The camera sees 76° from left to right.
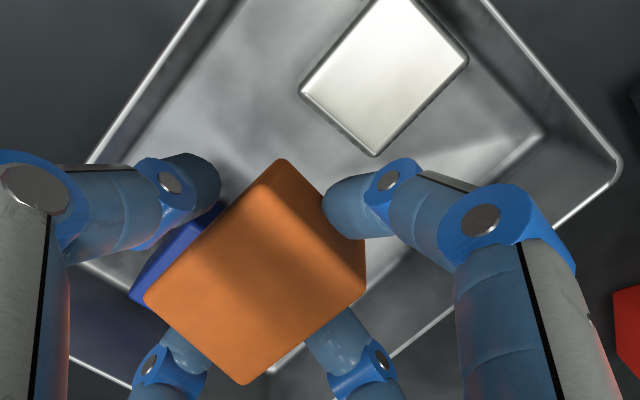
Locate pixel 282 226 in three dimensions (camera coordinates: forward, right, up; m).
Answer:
(0.101, -0.009, -0.007)

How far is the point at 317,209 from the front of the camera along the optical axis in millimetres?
117

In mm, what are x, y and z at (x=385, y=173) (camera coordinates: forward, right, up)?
(105, 17, 7)

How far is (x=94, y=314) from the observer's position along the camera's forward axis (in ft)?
0.620

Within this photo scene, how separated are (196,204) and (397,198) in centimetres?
5.1

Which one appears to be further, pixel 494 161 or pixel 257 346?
pixel 494 161

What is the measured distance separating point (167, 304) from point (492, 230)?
0.085 meters

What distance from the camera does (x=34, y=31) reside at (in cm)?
16.0

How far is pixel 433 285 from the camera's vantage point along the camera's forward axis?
17.9cm

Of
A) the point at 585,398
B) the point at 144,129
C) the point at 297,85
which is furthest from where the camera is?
the point at 144,129

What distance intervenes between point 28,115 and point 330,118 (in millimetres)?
129

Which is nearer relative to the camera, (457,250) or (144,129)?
(457,250)

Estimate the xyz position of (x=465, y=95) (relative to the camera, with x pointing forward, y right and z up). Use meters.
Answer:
(0.174, 0.061, 0.044)

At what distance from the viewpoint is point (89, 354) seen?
0.570 feet

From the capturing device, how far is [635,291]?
8.69 inches

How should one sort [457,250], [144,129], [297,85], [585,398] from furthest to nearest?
[144,129] > [297,85] > [457,250] > [585,398]

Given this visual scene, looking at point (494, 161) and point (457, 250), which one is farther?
point (494, 161)

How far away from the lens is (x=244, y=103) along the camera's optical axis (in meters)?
0.172

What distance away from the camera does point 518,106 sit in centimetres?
17.6

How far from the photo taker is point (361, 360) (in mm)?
124

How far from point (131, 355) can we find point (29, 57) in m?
0.133

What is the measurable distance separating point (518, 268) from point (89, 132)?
17.9 centimetres

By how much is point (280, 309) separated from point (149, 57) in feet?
0.389
